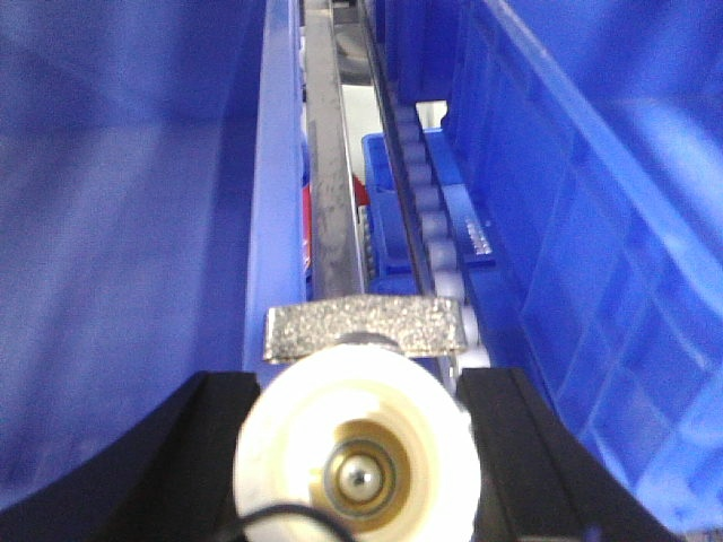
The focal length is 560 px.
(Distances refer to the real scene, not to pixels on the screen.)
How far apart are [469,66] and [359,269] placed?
0.709ft

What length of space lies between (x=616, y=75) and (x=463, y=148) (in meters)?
0.18

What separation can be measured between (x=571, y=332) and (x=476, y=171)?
20.9cm

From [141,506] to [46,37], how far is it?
20.06 inches

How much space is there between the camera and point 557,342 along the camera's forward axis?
12.99 inches

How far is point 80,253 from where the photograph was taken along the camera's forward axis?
42.5cm

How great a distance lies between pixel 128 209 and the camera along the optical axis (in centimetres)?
44.6

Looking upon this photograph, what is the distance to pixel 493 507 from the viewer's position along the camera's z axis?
3.03 inches

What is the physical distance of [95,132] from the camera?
0.52 meters

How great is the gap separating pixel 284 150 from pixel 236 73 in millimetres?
315

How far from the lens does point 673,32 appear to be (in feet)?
1.74

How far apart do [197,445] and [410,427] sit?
1.33 inches

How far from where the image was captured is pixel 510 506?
0.07m

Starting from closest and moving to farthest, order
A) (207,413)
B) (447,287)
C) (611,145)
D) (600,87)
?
(207,413), (611,145), (447,287), (600,87)

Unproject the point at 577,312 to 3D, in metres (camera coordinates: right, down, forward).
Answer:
(0.123, 0.036, 0.299)

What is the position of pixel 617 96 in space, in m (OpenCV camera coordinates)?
(0.282, -0.157, 0.586)

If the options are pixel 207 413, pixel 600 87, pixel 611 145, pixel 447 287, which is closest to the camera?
pixel 207 413

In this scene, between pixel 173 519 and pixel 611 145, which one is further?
pixel 611 145

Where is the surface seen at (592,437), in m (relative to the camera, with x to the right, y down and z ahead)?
(0.127, 0.100, 0.292)

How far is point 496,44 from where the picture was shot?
15.28 inches

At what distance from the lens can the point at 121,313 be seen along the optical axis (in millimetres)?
393

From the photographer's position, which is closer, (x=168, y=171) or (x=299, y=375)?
(x=299, y=375)
